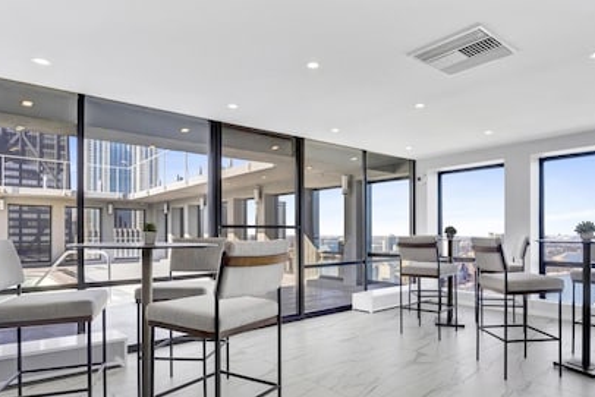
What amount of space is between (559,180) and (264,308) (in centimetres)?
516

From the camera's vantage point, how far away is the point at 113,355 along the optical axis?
11.4 ft

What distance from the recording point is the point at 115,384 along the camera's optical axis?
3.08 metres

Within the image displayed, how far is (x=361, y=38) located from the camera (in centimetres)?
269

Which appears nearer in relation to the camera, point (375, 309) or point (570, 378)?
point (570, 378)

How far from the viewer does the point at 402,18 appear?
2.42 metres

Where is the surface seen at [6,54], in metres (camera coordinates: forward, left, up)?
(3.13, 2.05, 1.00)

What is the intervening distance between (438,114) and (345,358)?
2770 mm

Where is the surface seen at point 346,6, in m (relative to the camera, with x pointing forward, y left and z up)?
(2.34, -0.30, 1.09)

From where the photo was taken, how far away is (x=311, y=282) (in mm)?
5617

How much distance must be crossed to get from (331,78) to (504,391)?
2.79 metres

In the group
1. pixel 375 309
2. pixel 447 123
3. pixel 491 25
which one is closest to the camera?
pixel 491 25

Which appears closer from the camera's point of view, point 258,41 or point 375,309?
point 258,41

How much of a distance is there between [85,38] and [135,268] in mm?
2233

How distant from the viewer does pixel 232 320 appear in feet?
6.32

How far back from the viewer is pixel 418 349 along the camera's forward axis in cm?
369

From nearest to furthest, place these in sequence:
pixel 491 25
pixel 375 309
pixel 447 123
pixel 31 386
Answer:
pixel 491 25 < pixel 31 386 < pixel 447 123 < pixel 375 309

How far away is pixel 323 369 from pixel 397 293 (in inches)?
120

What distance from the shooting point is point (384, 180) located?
22.3ft

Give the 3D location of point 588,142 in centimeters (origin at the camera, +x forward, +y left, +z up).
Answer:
(479, -374, 71)

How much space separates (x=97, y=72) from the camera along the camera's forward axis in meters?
3.41

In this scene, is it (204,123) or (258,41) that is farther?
(204,123)

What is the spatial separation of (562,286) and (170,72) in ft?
12.1
